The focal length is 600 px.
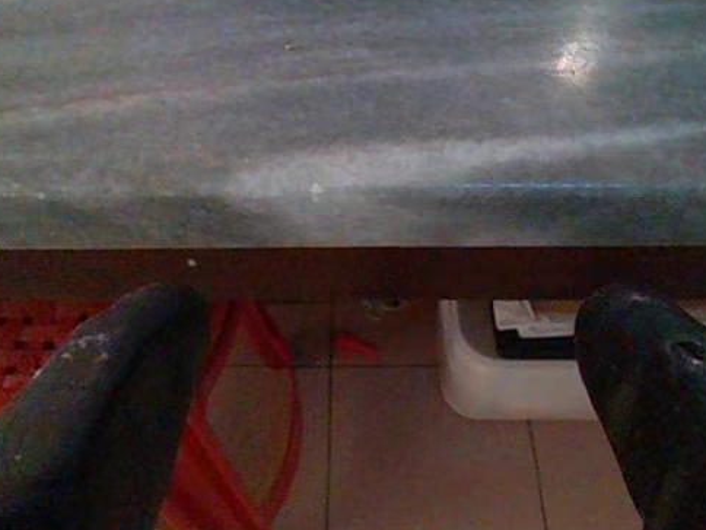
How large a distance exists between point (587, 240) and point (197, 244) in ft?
0.222

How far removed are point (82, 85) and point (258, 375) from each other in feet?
2.502

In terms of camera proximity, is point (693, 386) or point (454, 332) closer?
point (693, 386)

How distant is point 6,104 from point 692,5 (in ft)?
0.472

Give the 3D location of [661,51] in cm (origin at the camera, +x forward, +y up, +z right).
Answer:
(12.2, 4.3, 6.3)

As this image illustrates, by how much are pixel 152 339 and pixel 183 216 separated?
2.9 cm

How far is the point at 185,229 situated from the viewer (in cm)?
10.2

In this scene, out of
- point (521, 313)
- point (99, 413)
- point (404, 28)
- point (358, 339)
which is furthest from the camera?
point (358, 339)

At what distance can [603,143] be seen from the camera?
105mm

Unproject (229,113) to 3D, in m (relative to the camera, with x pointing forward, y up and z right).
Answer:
(0.111, 0.028, -0.023)

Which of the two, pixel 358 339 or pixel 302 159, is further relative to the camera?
pixel 358 339

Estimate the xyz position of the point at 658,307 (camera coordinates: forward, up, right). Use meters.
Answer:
(0.090, -0.007, 0.047)

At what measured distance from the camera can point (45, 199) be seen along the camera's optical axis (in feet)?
0.327

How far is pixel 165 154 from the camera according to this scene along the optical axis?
10.5cm

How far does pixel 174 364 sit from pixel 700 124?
0.329ft

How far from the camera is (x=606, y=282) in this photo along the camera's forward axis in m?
0.108

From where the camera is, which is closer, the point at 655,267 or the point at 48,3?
the point at 655,267

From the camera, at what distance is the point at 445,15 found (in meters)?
0.128

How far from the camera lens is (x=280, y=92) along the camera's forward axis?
0.114m

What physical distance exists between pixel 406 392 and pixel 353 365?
0.085 meters

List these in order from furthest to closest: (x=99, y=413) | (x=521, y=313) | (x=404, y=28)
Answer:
(x=521, y=313), (x=404, y=28), (x=99, y=413)

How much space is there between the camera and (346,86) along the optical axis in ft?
0.375

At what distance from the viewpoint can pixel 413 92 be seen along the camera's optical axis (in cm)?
11.3
